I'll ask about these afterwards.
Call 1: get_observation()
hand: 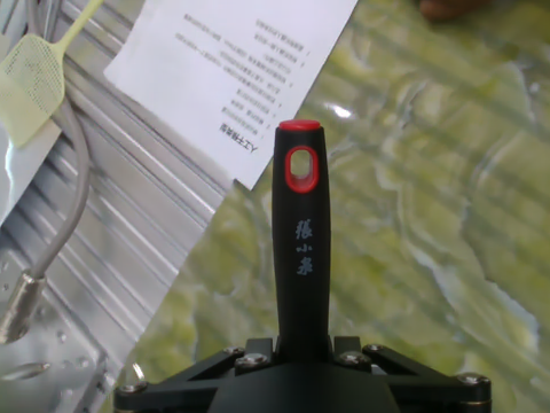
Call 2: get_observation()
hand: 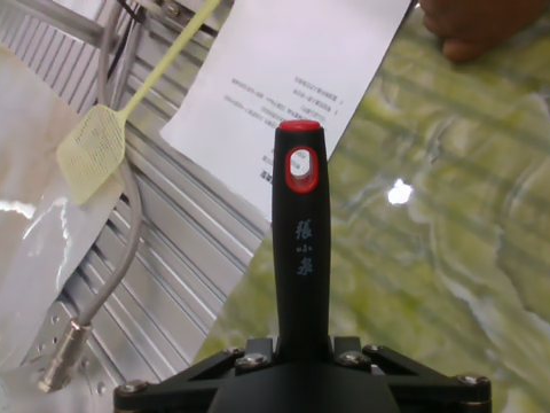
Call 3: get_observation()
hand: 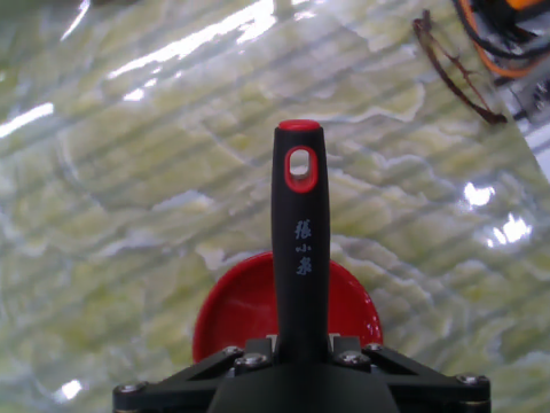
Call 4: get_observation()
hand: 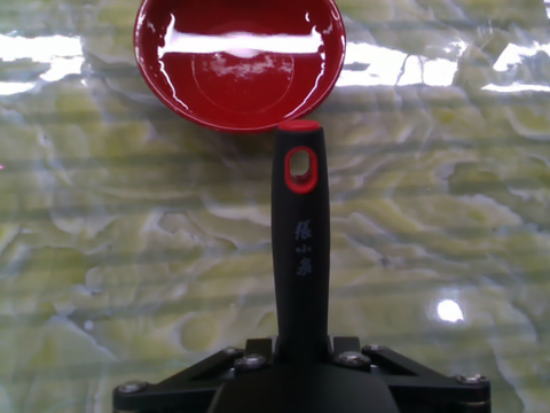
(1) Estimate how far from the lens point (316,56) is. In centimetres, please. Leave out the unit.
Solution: 43.5
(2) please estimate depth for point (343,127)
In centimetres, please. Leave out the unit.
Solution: 44.5
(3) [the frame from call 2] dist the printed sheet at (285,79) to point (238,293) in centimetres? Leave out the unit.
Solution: 23.1
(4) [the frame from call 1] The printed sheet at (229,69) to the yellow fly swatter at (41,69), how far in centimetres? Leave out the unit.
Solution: 27.2
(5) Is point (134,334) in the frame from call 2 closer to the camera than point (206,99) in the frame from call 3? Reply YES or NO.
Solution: NO
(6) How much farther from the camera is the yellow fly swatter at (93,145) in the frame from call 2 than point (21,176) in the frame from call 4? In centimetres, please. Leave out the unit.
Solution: 31.4
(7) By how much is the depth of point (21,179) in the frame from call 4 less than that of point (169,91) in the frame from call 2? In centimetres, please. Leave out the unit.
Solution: 25.2
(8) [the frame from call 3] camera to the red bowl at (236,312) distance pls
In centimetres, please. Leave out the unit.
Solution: 48.4
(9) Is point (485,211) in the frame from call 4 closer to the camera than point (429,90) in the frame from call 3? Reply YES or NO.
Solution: YES
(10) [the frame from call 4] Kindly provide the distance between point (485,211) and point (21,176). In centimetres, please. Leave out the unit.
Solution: 37.8
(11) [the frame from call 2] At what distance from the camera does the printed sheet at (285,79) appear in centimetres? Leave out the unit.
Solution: 55.4
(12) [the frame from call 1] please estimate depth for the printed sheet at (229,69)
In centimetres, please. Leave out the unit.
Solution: 52.1
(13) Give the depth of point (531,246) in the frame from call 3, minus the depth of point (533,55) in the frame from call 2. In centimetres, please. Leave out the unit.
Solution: 9.4
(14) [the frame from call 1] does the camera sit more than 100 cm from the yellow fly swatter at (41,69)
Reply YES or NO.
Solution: NO
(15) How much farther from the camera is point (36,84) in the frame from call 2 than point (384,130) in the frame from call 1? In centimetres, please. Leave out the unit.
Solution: 53.3
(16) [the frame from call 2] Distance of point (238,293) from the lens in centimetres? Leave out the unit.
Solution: 54.2
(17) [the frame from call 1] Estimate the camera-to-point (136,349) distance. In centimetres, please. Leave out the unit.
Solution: 58.0
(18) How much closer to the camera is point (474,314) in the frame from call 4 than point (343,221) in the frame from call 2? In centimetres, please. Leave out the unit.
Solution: 7.3
